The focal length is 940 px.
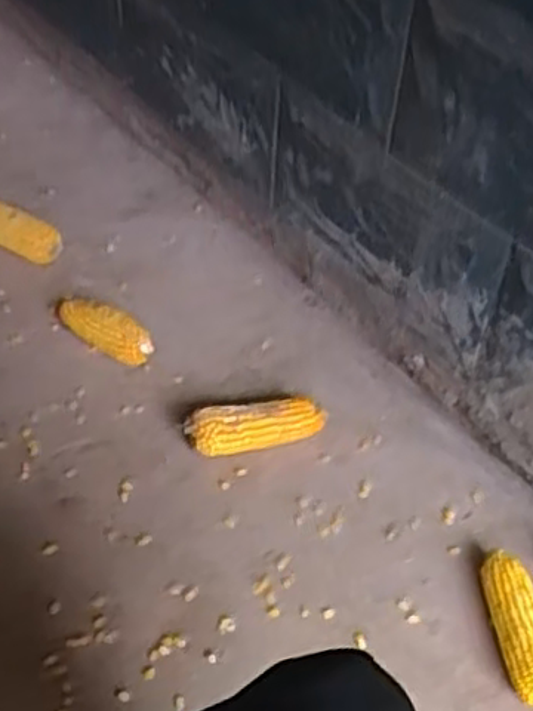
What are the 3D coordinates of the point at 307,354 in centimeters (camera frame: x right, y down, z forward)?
(5.7, 0.0, 131.9)

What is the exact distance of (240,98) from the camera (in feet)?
4.339

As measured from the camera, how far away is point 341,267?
127.0cm

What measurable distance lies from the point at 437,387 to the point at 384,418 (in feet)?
0.264

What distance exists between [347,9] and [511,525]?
0.629 meters

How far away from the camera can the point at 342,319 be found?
4.346 ft

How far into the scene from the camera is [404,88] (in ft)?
3.425

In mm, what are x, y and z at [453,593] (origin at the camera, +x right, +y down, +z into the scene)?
(209, 265, 1029)

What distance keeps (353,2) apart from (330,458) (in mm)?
533

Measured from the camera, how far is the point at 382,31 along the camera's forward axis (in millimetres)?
1043

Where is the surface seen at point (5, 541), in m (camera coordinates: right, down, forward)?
(-0.293, 0.209, 1.050)

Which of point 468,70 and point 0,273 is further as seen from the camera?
point 0,273

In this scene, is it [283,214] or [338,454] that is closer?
[338,454]

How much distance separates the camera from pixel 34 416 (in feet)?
3.886

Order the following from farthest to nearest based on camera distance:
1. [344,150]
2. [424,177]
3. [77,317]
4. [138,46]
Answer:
[138,46], [77,317], [344,150], [424,177]

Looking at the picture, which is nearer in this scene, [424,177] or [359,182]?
[424,177]

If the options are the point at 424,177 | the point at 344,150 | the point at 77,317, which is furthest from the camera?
the point at 77,317

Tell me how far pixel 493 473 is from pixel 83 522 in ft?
1.646

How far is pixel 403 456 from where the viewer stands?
1.180 m

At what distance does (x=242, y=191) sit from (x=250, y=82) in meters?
0.220

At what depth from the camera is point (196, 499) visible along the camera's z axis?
112.5cm

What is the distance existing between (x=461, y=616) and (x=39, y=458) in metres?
0.531

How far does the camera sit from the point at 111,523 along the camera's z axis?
107.5 centimetres
